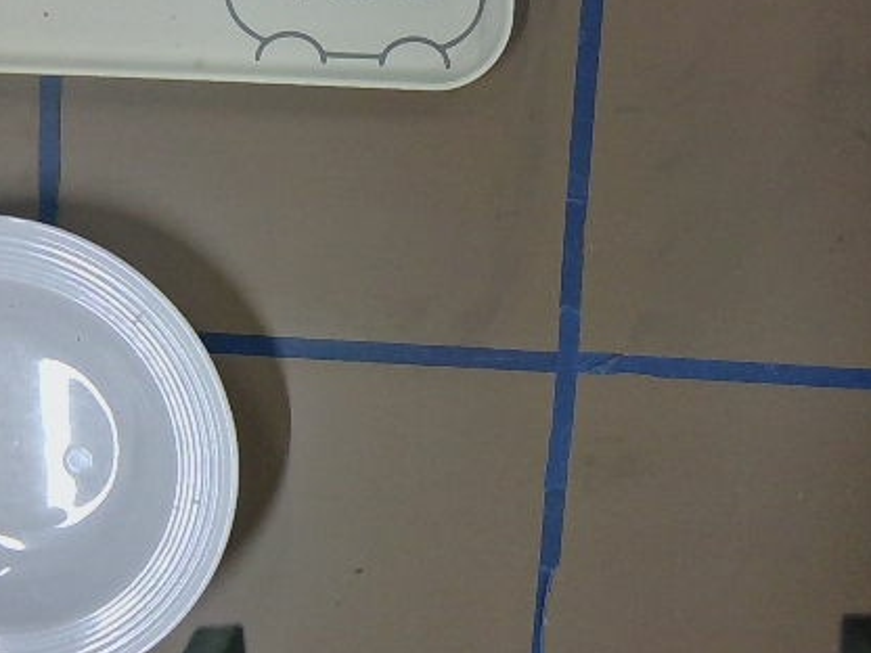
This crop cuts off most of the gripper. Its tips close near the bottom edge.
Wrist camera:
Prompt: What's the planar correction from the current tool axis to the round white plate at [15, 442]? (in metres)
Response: left 0.226 m, down 0.048 m

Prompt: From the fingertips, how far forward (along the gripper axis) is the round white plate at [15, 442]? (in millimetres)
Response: approx. 298 mm

